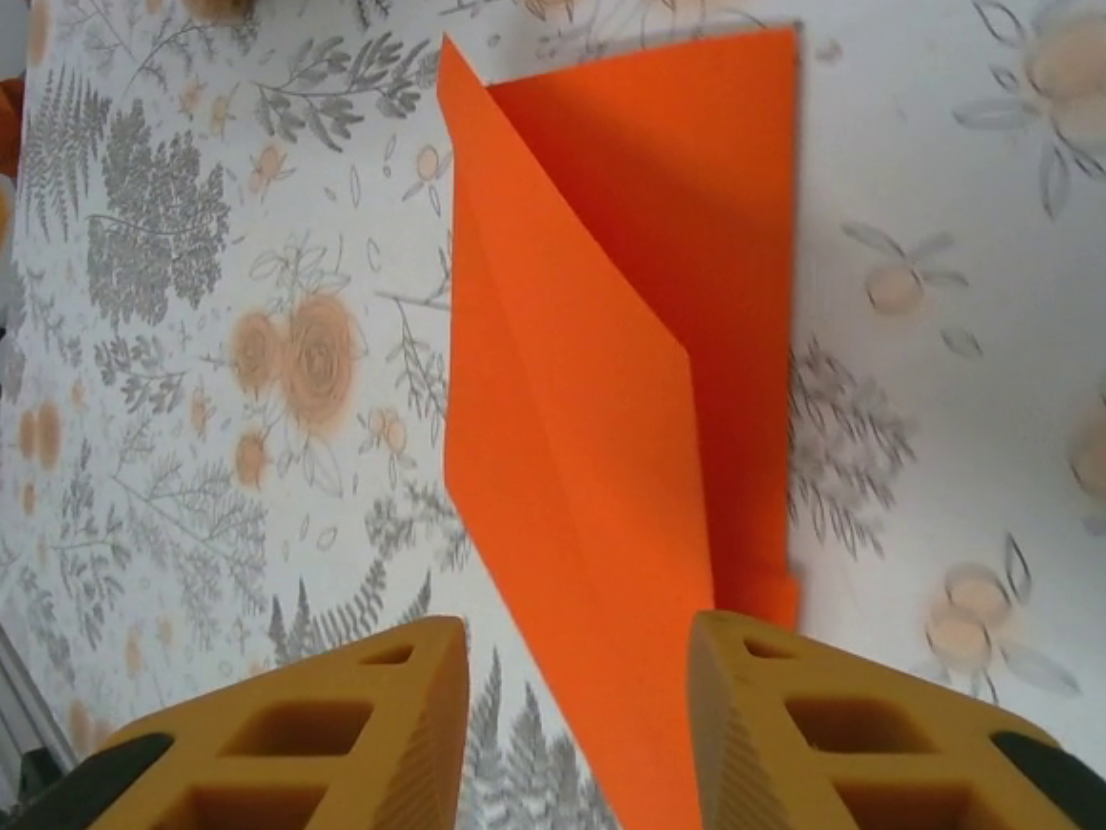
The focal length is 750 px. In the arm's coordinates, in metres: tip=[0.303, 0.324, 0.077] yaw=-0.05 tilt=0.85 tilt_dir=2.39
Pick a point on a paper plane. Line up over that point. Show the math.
Paper plane: at (611, 361)
Going straight down, the gripper lands at: (794, 573)
Gap right in the picture: about -0.022 m
Gap up in the picture: about 0.040 m
Picture right, in the arm's axes = (cos(yaw), sin(yaw)) = (cos(-0.05), sin(-0.05)) = (0.999, -0.050)
Picture up, in the arm's axes = (-sin(yaw), cos(yaw)) = (0.050, 0.999)
Move = gap right * picture right + gap up * picture up = -0.022 * (0.999, -0.050) + 0.040 * (0.050, 0.999) = (-0.020, 0.041) m
New position = tip + move = (0.303, 0.324) + (-0.020, 0.041) = (0.283, 0.365) m
Length of the move = sqrt((-0.020)^2 + 0.041^2) = 0.046 m
Lined up before moving (within 0.02 m)? 0.046 >= 0.02, so no
